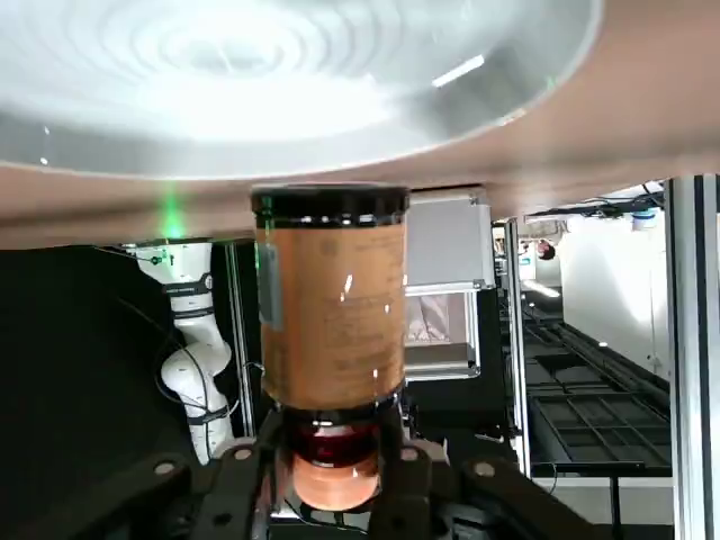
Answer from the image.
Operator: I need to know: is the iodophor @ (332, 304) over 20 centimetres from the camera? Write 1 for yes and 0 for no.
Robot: 0
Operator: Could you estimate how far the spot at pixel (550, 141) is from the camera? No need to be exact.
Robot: 30 centimetres
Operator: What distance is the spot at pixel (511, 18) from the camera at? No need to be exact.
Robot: 11 centimetres
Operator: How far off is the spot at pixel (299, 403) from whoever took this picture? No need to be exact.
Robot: 12 centimetres
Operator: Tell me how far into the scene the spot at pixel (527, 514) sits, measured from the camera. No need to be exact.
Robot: 9 centimetres
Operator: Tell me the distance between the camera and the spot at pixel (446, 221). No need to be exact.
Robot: 50 centimetres
